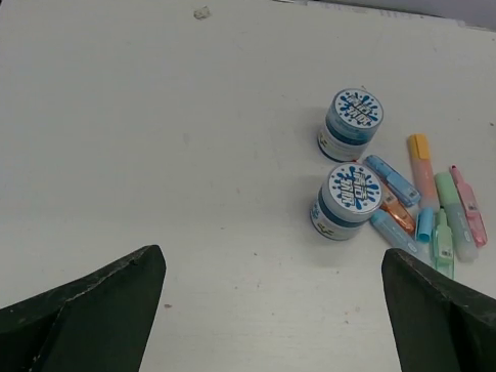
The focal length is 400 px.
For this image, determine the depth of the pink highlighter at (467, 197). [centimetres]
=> 52.3
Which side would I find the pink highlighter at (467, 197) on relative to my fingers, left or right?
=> right
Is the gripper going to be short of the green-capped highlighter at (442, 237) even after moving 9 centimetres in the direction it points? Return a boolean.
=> true
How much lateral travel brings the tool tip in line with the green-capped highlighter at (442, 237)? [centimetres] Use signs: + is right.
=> 19.5
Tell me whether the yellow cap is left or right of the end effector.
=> right
